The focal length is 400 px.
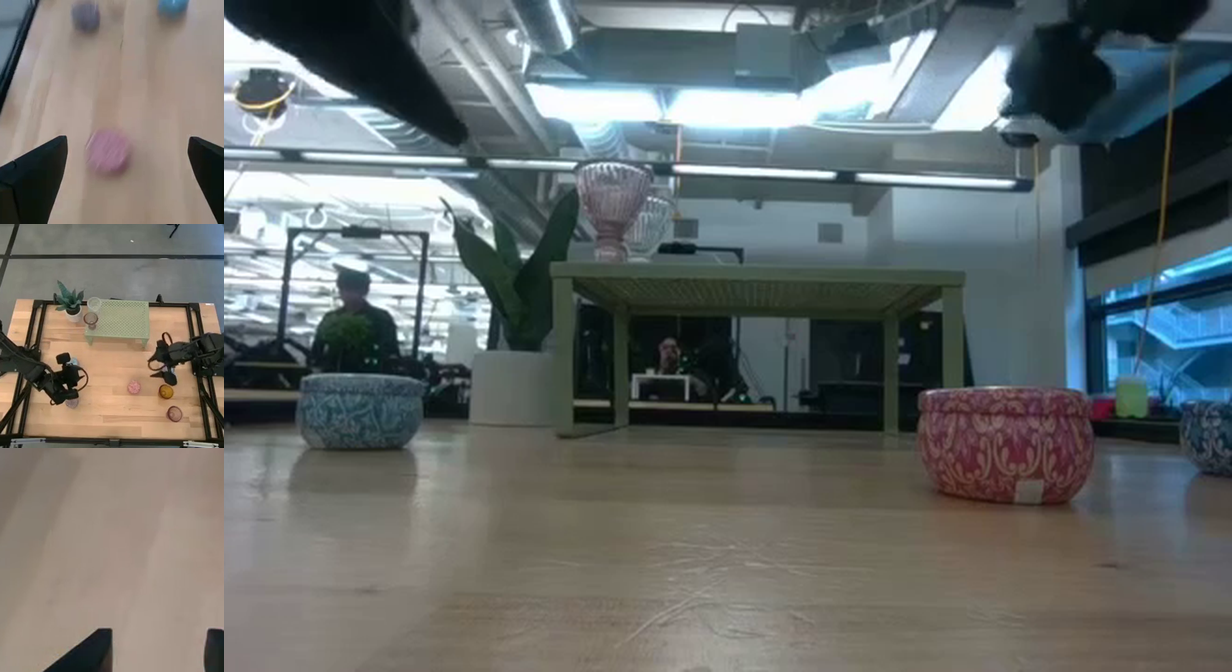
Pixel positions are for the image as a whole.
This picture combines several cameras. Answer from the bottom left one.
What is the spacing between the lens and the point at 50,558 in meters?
0.336

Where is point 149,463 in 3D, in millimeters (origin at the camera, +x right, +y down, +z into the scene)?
(34, -87, 360)

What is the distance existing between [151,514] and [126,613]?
90mm

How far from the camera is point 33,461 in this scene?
15.86 inches

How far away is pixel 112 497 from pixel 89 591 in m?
0.092

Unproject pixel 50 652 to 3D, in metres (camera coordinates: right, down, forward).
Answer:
(-0.045, 0.069, 0.293)

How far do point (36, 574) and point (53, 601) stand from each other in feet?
0.104

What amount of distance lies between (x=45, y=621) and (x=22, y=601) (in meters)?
0.029

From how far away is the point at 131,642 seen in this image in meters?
0.281

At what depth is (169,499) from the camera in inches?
13.15

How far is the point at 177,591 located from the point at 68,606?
0.085m

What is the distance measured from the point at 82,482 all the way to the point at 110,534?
67 mm

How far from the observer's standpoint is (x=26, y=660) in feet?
0.968

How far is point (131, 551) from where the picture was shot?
31.9cm

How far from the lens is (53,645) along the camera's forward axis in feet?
0.968

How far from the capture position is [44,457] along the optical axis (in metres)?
0.402

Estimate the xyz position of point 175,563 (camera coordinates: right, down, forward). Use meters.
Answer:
(0.049, 0.003, 0.303)

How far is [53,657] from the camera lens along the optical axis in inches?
11.42
